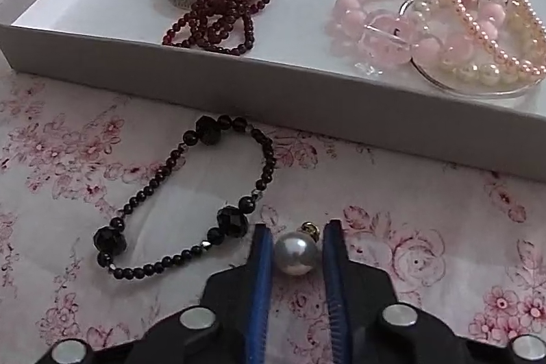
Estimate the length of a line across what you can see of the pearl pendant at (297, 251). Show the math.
Physical size ≈ 1.4 cm
Edges: (297, 229), (297, 276)
Apparent size = 276 − 229 = 47 px
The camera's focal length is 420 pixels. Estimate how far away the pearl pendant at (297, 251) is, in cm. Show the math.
Depth = focal length × physical size / apparent size = 420 × 1.4 / 47 = 12.5 cm
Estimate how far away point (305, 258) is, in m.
0.117
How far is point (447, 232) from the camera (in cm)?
12.7
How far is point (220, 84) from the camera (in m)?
0.145
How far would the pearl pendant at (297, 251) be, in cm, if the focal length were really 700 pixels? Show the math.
Depth = focal length × physical size / apparent size = 700 × 1.4 / 47 = 20.9 cm
